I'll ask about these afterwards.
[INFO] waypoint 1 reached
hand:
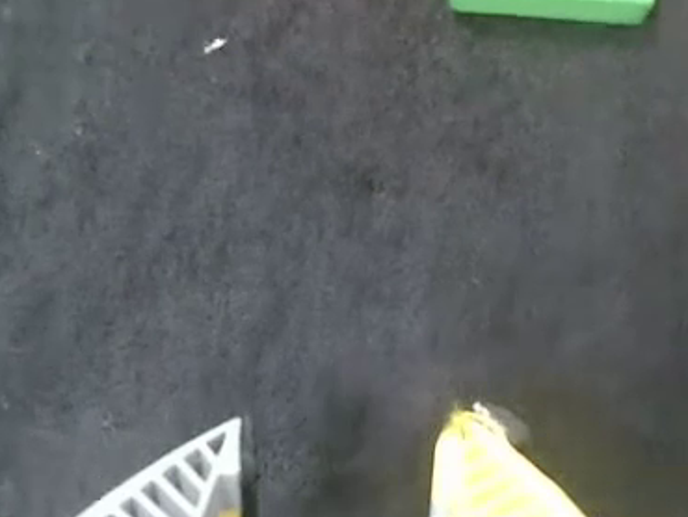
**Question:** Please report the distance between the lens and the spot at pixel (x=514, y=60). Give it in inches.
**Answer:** 6.3 in

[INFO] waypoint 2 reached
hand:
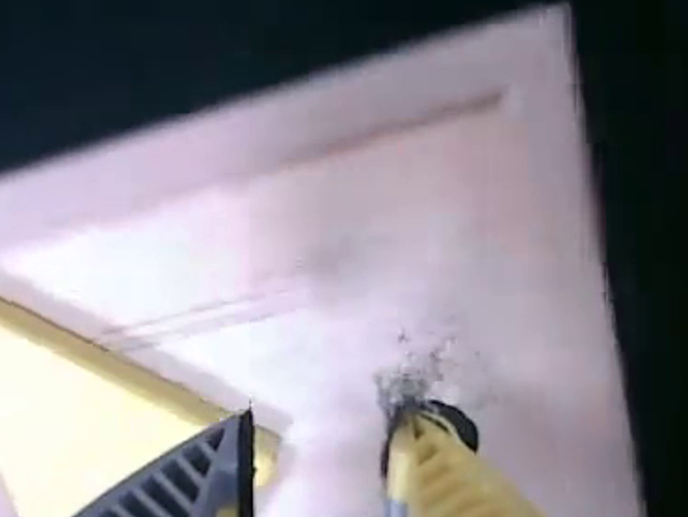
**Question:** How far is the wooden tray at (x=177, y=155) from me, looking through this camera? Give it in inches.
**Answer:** 4.9 in

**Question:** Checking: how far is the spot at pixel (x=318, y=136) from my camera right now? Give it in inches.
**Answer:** 4.9 in

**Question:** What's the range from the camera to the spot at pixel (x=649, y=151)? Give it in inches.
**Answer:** 5.2 in

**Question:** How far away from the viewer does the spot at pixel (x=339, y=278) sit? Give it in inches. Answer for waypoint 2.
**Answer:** 5.3 in

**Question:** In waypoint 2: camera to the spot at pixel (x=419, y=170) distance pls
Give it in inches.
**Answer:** 5.1 in

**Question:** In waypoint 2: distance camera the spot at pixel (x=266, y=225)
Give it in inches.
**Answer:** 5.1 in

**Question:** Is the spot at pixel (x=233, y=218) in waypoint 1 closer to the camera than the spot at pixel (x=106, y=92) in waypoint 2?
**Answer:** No

